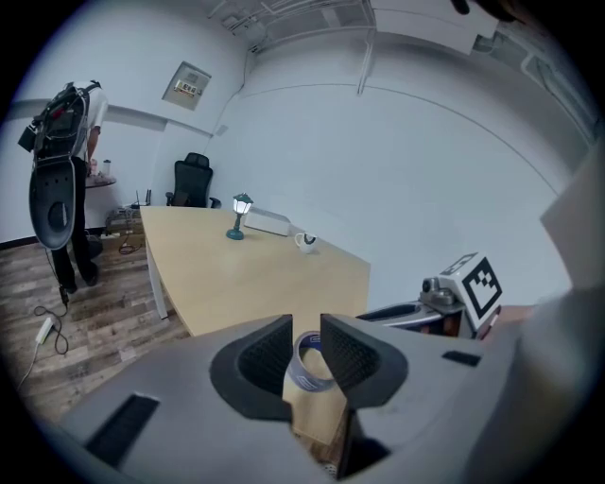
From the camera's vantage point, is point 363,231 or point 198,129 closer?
point 363,231

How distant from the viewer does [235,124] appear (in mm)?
1435

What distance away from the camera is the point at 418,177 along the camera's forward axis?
75.4 centimetres

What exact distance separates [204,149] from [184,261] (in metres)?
2.13

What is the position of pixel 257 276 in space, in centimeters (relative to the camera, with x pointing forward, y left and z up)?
(39.3, 13.3, -10.0)

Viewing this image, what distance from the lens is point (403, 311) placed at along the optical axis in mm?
176

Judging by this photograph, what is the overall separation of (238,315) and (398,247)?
99.4cm

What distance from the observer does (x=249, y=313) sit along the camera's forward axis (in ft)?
0.87

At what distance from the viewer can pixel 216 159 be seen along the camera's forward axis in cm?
163.0

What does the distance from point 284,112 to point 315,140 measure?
0.55m

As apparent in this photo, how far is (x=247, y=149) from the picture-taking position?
4.498 ft

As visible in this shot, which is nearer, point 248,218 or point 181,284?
point 181,284

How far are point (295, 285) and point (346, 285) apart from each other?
22.7 centimetres

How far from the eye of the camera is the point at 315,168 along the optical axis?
1.06 m

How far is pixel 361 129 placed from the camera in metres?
0.87

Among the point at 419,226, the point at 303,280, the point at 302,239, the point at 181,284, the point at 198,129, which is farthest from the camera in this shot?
the point at 198,129

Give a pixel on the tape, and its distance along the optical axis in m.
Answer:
(311, 359), 0.211 m

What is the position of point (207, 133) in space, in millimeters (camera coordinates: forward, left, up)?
(1466, 1332, 1502)
